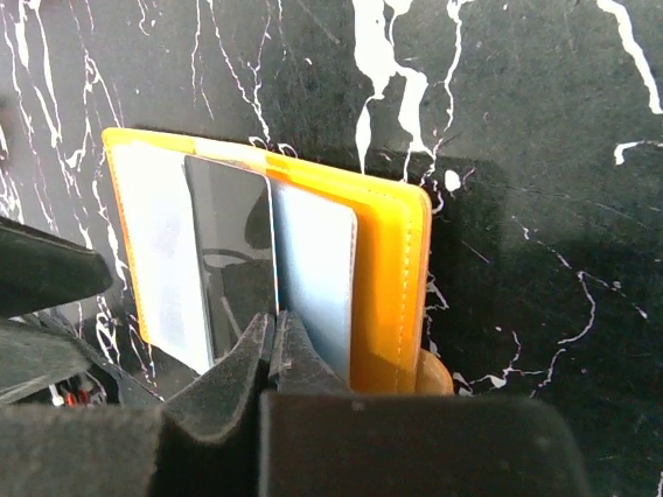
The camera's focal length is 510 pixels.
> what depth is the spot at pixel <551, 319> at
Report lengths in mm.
114
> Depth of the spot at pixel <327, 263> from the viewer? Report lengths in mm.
130
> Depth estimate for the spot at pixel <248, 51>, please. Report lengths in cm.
15.0
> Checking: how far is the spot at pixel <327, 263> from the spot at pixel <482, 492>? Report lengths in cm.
10.1
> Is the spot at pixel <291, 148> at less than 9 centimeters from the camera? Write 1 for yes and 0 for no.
0
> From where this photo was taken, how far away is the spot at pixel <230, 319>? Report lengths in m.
0.170
